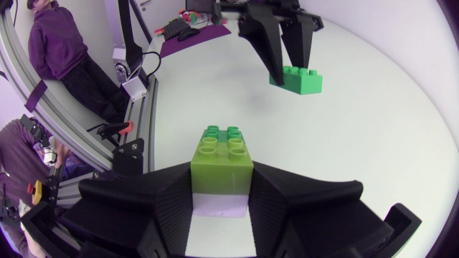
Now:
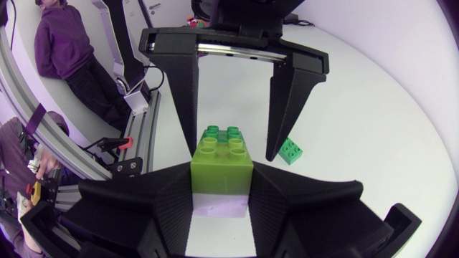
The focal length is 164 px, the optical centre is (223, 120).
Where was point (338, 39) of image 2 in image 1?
[330, 22]
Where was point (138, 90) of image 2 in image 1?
[137, 76]
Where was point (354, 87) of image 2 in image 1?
[348, 64]
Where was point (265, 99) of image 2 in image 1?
[262, 77]
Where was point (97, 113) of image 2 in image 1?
[94, 111]
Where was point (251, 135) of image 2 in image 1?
[251, 109]
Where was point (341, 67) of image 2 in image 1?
[334, 46]
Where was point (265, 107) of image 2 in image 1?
[262, 83]
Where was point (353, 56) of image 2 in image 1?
[345, 37]
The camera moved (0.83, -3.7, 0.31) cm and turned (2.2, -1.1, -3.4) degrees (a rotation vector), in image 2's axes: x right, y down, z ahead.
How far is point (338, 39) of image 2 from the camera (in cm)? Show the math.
Match in image 1: (330, 22)
Lens distortion: too large to triangulate
Estimated depth ≈ 59.5 cm
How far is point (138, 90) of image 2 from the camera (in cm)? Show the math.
Match in image 1: (137, 76)
Lens distortion: too large to triangulate
Estimated depth ≈ 39.7 cm
